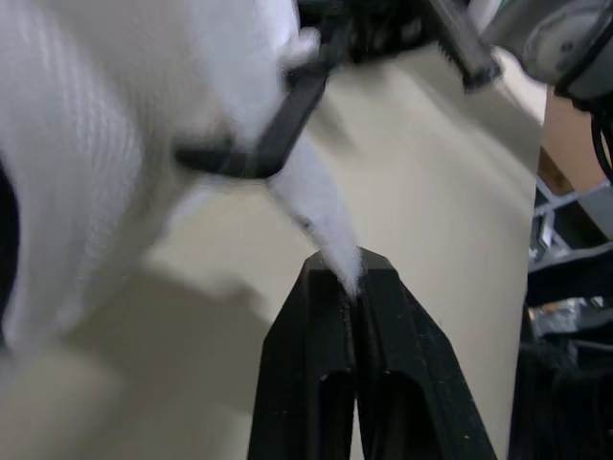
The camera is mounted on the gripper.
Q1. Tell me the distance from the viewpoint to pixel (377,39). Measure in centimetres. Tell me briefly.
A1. Around 17.0 cm.

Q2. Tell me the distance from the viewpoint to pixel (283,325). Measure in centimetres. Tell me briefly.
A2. Around 6.8 cm.

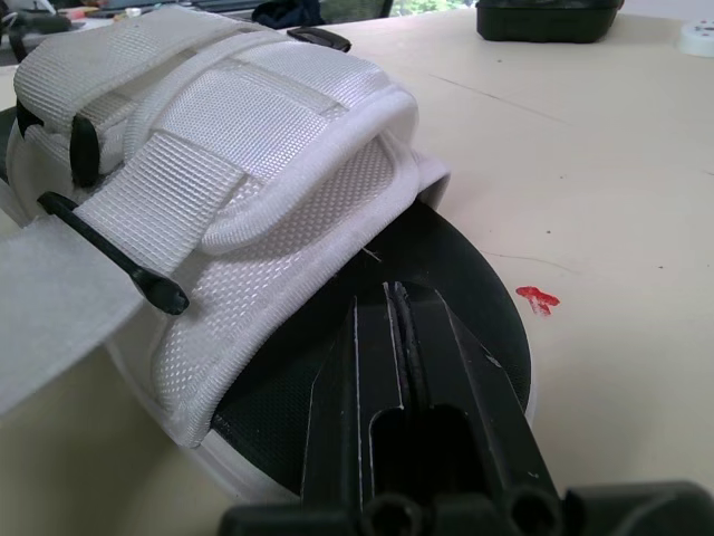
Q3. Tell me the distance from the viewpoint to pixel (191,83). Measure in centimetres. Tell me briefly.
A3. Around 10.1 cm.

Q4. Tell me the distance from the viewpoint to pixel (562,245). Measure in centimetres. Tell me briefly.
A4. Around 15.6 cm.

